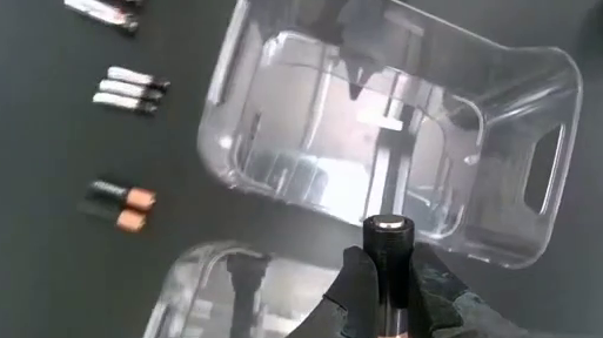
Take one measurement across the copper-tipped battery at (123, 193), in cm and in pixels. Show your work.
Real span: about 5.5 cm
Opposite edges: (90, 185), (154, 202)
Apparent span = sqrt((154 - 90)^2 + (202 - 185)^2) = 66 px
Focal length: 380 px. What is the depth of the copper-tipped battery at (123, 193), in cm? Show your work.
Distance = focal length * real span / apparent span = 380 * 5.5 / 66 = 31.7 cm
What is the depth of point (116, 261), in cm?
31.9
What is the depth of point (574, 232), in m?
0.406
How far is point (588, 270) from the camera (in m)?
0.408
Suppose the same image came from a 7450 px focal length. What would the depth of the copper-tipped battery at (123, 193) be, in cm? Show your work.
Distance = focal length * real span / apparent span = 7450 * 5.5 / 66 = 620.8 cm
